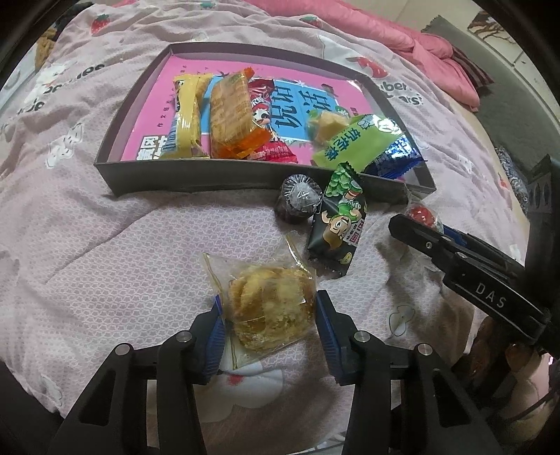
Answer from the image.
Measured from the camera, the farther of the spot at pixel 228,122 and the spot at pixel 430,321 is the spot at pixel 430,321.
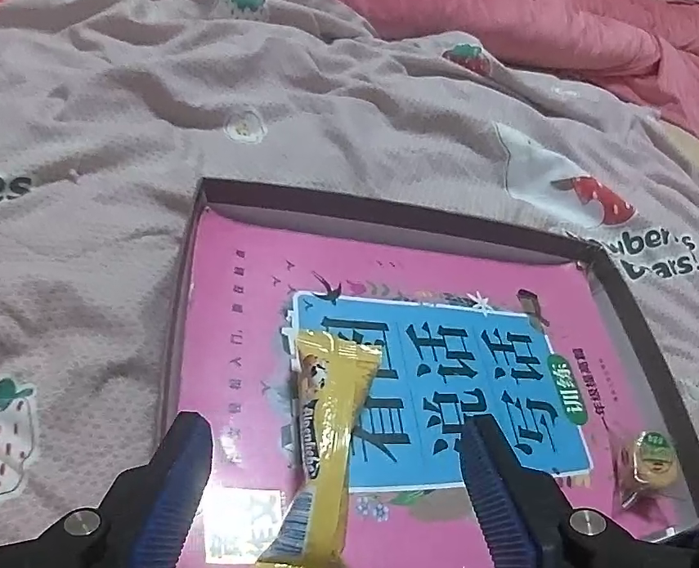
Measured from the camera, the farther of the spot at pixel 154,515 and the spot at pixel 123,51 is the spot at pixel 123,51.
